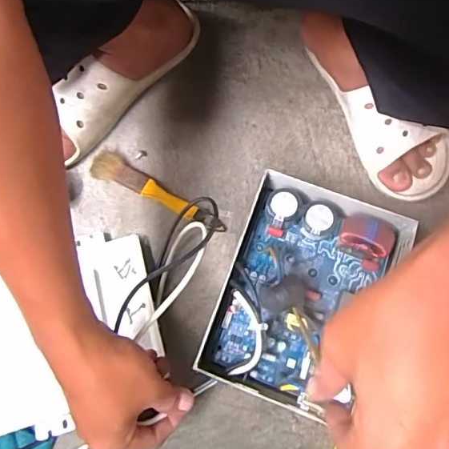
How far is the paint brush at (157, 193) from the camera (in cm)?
53.8
